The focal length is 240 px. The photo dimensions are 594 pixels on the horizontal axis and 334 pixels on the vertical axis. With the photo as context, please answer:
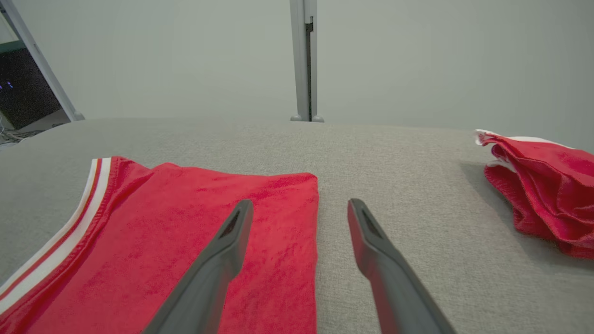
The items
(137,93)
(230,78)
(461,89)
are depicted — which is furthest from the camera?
(137,93)

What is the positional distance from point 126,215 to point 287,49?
63.4 centimetres

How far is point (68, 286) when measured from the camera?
154 mm

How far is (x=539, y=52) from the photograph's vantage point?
55.9 centimetres

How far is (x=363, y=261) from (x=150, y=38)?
943mm

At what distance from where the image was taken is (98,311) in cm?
14.0

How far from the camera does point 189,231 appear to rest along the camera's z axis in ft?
0.608

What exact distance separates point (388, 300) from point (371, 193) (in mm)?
195

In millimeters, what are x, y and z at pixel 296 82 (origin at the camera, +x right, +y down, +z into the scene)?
(-4, -256, 741)

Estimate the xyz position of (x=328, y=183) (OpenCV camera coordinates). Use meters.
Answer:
(0.036, 0.019, 0.268)

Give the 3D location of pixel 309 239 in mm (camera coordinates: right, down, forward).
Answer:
(10, 59, 187)

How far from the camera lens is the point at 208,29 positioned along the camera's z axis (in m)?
0.706

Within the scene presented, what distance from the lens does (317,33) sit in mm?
655

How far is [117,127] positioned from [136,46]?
0.473 meters

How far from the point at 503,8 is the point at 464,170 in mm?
520

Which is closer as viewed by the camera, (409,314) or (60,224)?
(409,314)

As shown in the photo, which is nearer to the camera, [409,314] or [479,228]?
[409,314]

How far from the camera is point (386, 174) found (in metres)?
0.279

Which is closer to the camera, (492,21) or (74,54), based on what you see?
(492,21)

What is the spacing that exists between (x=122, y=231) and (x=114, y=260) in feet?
0.084

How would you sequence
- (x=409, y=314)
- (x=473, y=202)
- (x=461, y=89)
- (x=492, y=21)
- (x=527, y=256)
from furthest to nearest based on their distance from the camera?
(x=461, y=89) → (x=492, y=21) → (x=473, y=202) → (x=527, y=256) → (x=409, y=314)

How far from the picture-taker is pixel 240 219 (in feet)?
0.294

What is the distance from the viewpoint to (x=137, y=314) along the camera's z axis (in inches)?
5.49
